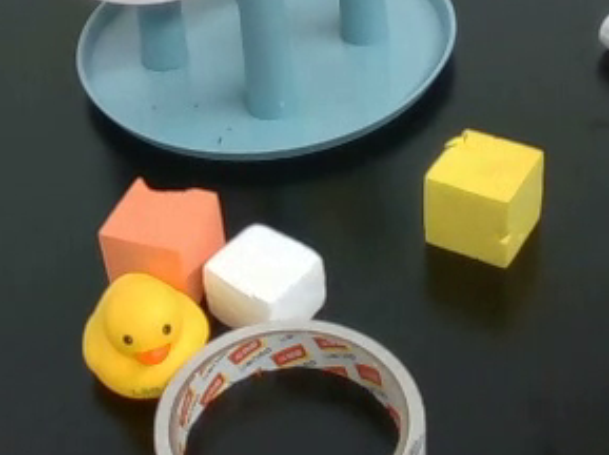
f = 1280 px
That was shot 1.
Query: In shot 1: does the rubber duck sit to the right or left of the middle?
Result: left
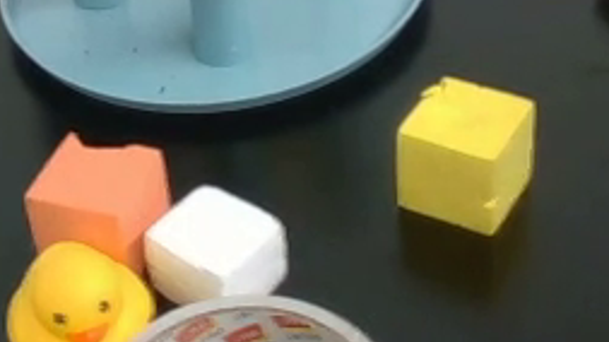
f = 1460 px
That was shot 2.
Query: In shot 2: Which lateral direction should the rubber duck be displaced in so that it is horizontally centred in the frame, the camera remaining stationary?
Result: right
